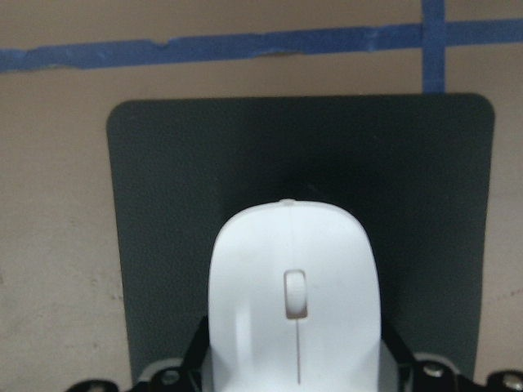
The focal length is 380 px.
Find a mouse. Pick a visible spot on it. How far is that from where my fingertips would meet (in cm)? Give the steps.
Where the fingertips would meet: pixel (291, 332), depth ≈ 16.0 cm
Mouse: pixel (295, 318), depth ≈ 13.5 cm
Forward = object depth - fingertip depth = 13.5 - 16.0 = -2.5 cm
Right of the fingertips ≈ 0.0 cm
Down from the fingertips ≈ -1.4 cm
Total distance = sqrt(forward^2 + right^2 + down^2) = sqrt((-2.5)^2 + 0.0^2 + (-1.4)^2) = 2.9 cm
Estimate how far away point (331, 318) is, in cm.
13.5
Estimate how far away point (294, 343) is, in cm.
13.4
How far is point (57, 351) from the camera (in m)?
0.172
